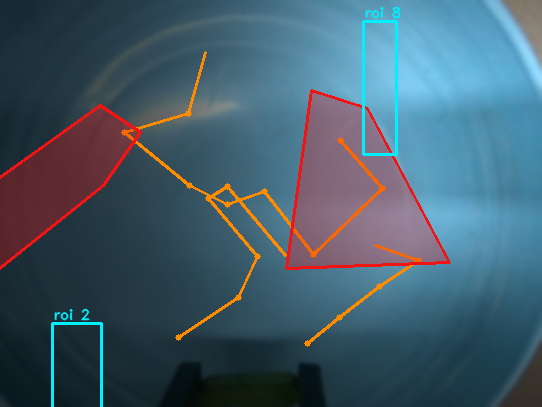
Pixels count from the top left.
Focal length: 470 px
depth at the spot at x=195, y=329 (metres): 0.171
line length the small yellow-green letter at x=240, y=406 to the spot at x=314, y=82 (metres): 0.106
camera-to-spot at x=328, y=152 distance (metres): 0.155
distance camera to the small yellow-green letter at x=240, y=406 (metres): 0.146
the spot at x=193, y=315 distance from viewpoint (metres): 0.170
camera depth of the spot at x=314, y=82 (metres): 0.151
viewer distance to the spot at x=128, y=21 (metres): 0.150
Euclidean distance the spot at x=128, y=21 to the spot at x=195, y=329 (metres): 0.106
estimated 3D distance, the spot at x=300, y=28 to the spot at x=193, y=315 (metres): 0.104
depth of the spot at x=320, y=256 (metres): 0.162
